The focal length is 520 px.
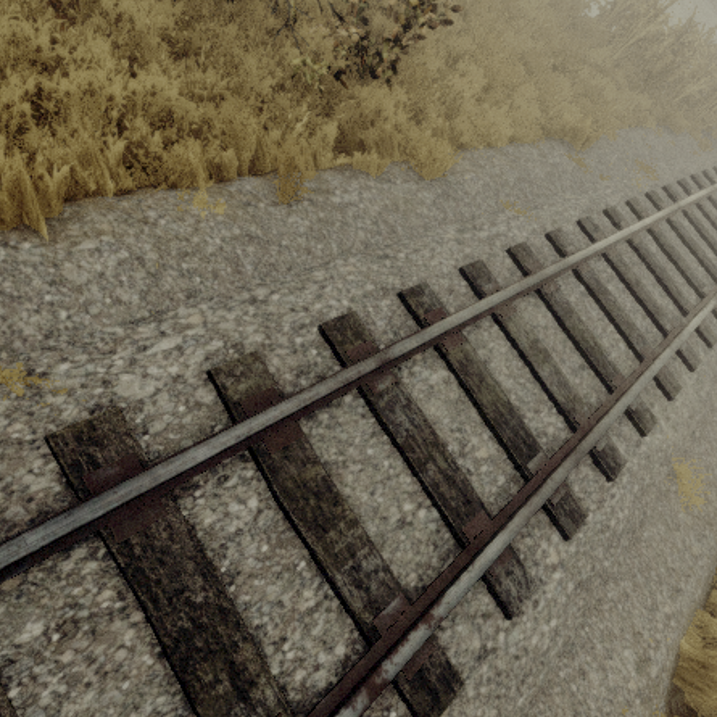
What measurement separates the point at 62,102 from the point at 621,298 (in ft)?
22.3

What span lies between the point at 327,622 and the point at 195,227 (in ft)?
9.79

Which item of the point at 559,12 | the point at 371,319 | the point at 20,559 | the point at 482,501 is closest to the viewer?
the point at 20,559

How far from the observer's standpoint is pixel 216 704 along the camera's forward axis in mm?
2369

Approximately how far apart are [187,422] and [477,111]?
7470 mm

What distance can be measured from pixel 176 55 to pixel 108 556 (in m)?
5.24

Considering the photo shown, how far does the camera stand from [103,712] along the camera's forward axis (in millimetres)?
2141

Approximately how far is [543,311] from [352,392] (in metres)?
3.07

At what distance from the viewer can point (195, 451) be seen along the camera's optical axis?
272 centimetres

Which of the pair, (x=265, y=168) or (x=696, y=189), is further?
(x=696, y=189)

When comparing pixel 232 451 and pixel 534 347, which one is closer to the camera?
pixel 232 451

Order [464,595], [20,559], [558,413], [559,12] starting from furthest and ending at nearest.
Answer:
[559,12] → [558,413] → [464,595] → [20,559]

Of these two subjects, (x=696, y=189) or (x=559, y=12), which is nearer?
(x=696, y=189)

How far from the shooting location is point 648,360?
6654 mm

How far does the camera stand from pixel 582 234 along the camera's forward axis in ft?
24.9

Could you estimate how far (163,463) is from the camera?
8.50 feet

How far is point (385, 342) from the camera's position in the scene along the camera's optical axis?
4340mm

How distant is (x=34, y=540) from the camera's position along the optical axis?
210cm

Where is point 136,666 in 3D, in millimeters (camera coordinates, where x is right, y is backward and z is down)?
(-1067, -2294, 1474)

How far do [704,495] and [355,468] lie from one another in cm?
490

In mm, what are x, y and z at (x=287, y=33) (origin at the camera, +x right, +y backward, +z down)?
(-911, -6449, -3984)

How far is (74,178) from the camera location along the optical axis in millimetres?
3818

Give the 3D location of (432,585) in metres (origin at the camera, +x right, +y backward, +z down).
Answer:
(0.47, -3.39, 1.49)
